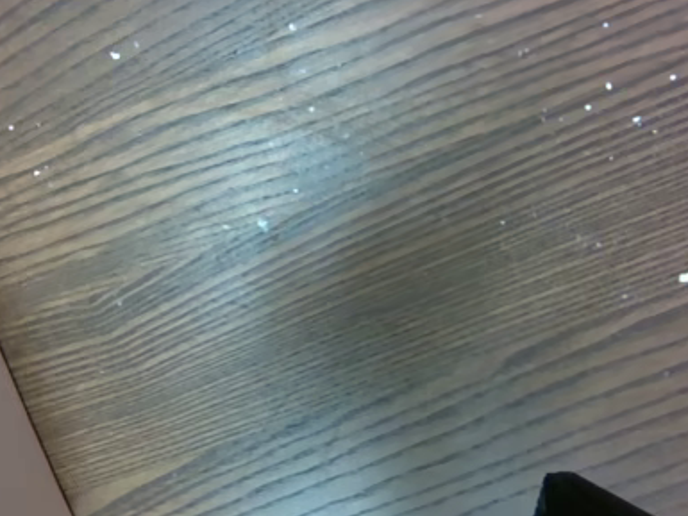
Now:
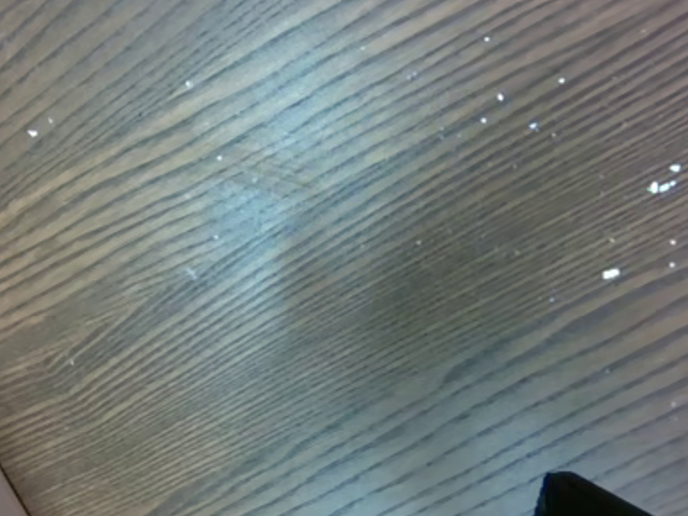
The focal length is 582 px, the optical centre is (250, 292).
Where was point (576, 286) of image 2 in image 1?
[651, 285]
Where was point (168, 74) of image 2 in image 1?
[272, 13]
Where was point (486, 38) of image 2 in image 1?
[606, 24]
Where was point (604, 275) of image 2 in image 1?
[681, 278]
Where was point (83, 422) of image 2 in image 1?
[121, 367]
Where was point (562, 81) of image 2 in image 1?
[673, 78]
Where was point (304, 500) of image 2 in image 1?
[342, 471]
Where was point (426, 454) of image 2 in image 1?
[474, 437]
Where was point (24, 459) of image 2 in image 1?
[51, 399]
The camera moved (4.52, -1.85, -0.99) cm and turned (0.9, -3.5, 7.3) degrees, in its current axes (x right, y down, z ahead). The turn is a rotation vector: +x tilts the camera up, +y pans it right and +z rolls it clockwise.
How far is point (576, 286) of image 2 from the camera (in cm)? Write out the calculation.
Match in image 1: (651, 285)
Lens distortion: small
With the camera's turn undone = (651, 285) rotated by (-0.9, 3.5, -7.3) degrees = (702, 238)
Parallax in x = 702 - 576 = 126 px
Pixels from centre = 702 - 250 = 452 px
Depth = (focal length · move right - pixels from centre · move ahead) / parallax = (582 · 4.52 - 452 · (-0.99)) / 126 = (2630.64 - (-447.48)) / 126 = 3078.12 / 126 = 24.4 cm
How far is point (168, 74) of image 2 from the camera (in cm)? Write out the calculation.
Match in image 1: (272, 13)
Lens distortion: small
With the camera's turn undone = (272, 13) rotated by (-0.9, 3.5, -7.3) degrees = (272, 21)
Parallax in x = 272 - 168 = 104 px
Pixels from centre = 272 - 250 = 22 px
Depth = (focal length · move right - pixels from centre · move ahead) / parallax = (582 · 4.52 - 22 · (-0.99)) / 104 = (2630.64 - (-21.78)) / 104 = 2652.42 / 104 = 25.5 cm
